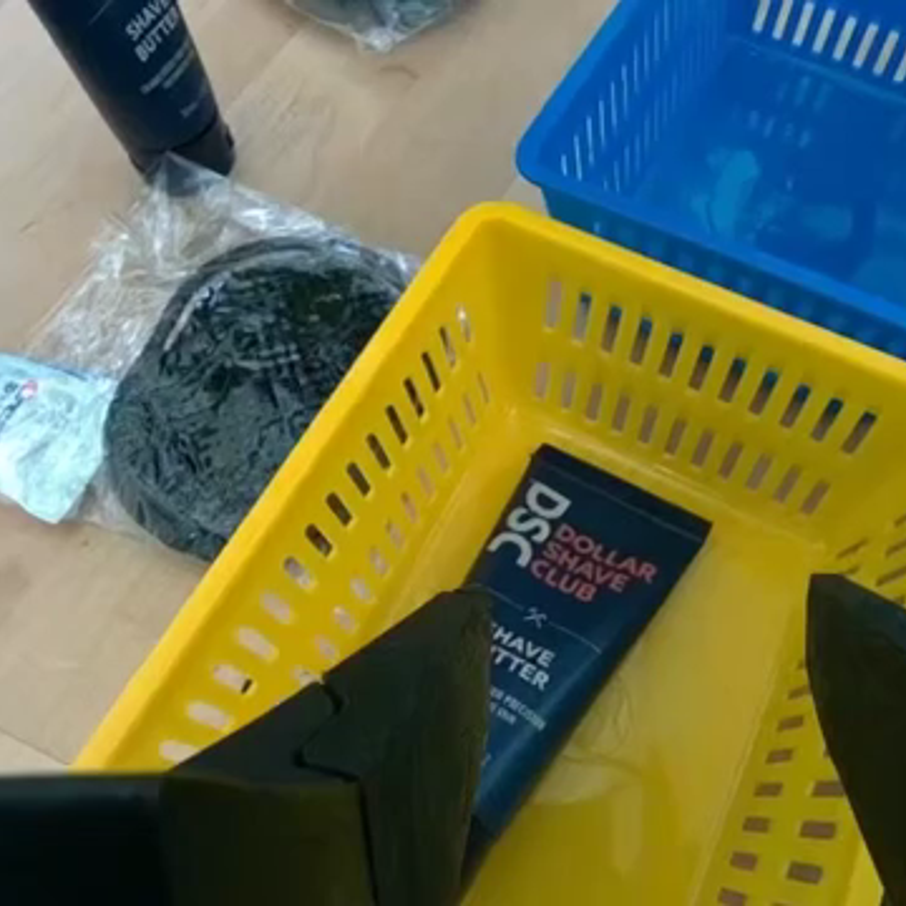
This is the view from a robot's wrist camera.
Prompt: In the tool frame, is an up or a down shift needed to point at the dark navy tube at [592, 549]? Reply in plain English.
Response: In the gripper frame, pointing straight at the dark navy tube at [592, 549] requires the gripper to move down.

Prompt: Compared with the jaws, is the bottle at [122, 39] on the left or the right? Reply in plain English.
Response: The bottle at [122, 39] is positioned to the gripper's left.

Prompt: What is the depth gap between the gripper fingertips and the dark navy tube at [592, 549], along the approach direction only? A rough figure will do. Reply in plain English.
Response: The dark navy tube at [592, 549] lies ahead of the gripper tips, along the gripper axis, by 7 cm.

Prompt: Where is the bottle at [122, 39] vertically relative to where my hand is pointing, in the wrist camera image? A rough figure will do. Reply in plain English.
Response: The vertical component of the bottle at [122, 39]'s offset from the gripper axis, in the wrist image, is 8 cm up.

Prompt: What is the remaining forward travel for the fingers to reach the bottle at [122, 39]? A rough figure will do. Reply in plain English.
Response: To be level with the bottle at [122, 39], the gripper must still advance 12 cm.

